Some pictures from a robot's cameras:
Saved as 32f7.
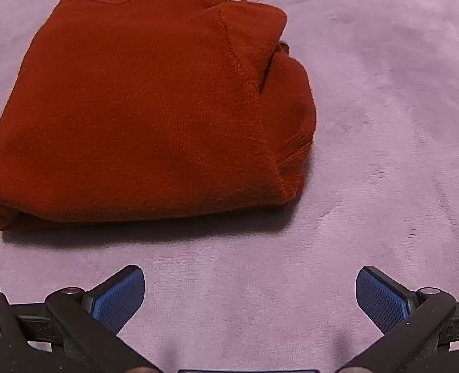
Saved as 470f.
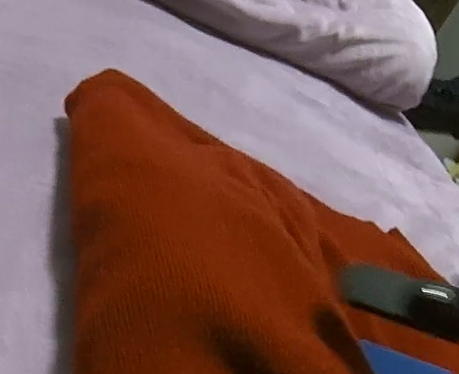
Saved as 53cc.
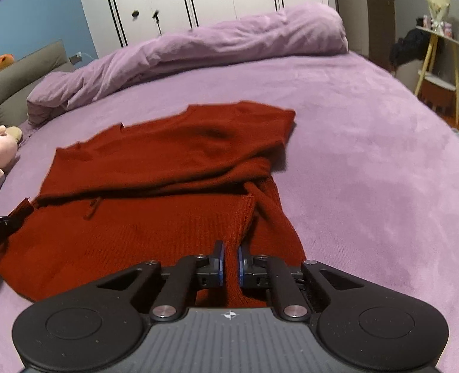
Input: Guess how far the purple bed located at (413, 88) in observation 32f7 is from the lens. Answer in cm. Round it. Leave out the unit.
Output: 28
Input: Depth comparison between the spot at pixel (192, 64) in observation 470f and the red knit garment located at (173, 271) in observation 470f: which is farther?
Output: spot at pixel (192, 64) in observation 470f
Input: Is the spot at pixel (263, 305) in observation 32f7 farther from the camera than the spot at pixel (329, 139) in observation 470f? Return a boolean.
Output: false
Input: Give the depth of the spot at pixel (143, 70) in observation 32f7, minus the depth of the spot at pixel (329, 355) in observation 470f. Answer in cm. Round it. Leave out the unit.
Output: 6
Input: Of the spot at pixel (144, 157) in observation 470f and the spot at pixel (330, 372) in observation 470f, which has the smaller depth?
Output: spot at pixel (330, 372) in observation 470f
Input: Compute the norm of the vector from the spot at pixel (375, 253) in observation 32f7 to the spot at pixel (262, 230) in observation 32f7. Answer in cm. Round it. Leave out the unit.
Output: 7
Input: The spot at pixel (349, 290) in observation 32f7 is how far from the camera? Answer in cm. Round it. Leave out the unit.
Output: 20
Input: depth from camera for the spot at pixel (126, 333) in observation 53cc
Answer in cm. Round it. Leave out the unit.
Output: 4
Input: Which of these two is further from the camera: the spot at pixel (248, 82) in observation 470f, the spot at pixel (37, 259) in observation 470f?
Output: spot at pixel (248, 82) in observation 470f
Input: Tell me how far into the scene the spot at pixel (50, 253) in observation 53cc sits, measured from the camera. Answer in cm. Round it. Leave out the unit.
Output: 19
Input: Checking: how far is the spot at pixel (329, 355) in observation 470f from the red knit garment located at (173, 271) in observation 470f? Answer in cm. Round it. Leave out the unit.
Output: 6
